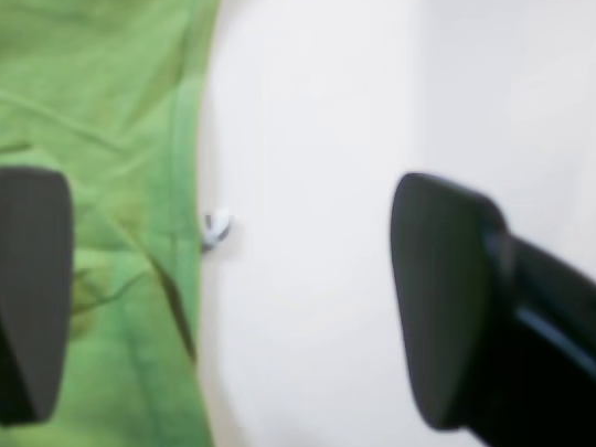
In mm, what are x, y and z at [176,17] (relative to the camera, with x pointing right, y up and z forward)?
(-44, 73, 216)

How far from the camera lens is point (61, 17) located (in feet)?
0.670

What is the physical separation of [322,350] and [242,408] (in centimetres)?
3.5

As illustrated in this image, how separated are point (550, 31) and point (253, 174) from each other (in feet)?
0.469

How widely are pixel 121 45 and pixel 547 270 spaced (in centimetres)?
17.3

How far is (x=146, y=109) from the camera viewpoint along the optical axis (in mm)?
209

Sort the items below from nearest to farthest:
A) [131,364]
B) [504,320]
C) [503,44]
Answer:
1. [504,320]
2. [131,364]
3. [503,44]

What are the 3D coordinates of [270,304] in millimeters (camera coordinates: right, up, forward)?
(-10, -28, 210)

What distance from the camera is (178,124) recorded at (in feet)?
0.686

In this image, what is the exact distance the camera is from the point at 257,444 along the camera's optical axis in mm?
201

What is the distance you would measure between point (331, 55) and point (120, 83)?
79 mm

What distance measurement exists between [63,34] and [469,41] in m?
0.155

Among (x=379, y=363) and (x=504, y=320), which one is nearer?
(x=504, y=320)

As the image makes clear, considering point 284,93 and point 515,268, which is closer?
point 515,268

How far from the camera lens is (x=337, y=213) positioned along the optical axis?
224 millimetres

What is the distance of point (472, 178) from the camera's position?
0.799 ft

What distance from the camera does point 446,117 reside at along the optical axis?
24.4 cm

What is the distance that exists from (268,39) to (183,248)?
0.277ft

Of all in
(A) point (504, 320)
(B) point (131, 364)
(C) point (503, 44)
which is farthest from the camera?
(C) point (503, 44)

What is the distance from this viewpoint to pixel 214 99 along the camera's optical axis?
21.6 cm

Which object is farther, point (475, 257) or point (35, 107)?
point (35, 107)

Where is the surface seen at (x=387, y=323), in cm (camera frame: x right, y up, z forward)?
(3.2, -3.7, 22.3)

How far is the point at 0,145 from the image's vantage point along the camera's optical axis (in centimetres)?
19.1
